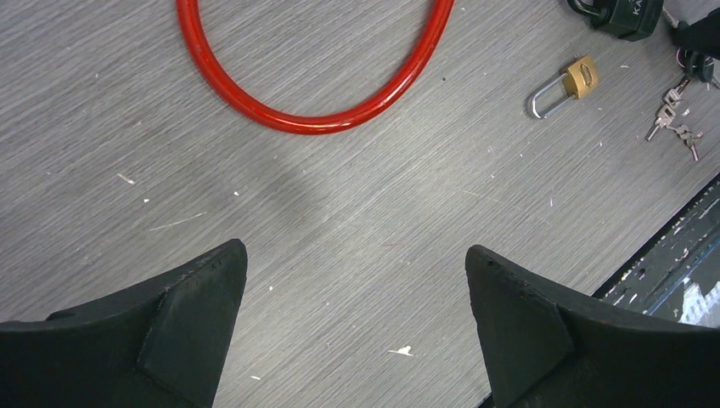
[request] Compare the brass padlock at (578, 78) and the black padlock at (623, 17): which one is closer to the gripper's fingertips?
[reply] brass padlock
[request] Assuming the fingertips can cover 0.8 metres in a straight line, is the key at (666, 114) close enough for them to reach? (Y/N)
[reply] Y
